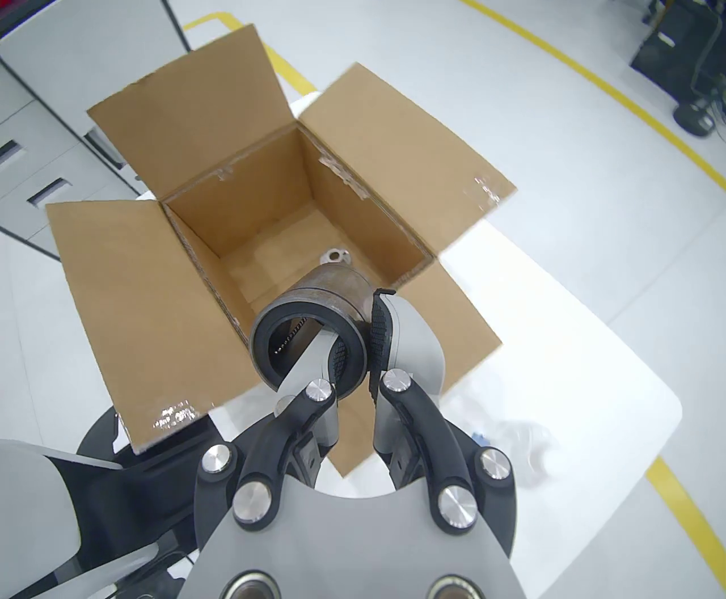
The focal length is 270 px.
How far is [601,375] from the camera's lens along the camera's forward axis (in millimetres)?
412

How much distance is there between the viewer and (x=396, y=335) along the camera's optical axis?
10.4cm

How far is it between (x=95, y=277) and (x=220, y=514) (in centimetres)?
32.2

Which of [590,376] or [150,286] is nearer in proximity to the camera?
[150,286]

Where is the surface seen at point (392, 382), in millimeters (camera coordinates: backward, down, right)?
(-88, 24, 12)

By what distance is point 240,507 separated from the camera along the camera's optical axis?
2.26 inches

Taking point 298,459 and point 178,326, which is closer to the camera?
point 298,459

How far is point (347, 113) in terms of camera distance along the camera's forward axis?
375 millimetres

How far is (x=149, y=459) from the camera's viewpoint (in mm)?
637

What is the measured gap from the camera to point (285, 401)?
87 mm

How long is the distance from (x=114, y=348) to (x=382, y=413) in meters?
0.272

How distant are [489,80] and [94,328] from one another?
2.119 m

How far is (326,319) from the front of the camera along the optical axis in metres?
0.113

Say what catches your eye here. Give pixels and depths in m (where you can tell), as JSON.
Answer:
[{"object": "box", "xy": [250, 198], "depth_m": 0.466}, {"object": "crumpled clear wrapper", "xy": [511, 448]}, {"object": "cylinder", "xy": [330, 289], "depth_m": 0.124}]

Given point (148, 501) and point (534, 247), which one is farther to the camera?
point (534, 247)

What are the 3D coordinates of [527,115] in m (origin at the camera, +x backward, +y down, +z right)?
(-1.399, -1.052, 0.942)

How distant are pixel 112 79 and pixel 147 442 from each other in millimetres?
846

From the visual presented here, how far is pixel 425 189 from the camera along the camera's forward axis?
1.075ft
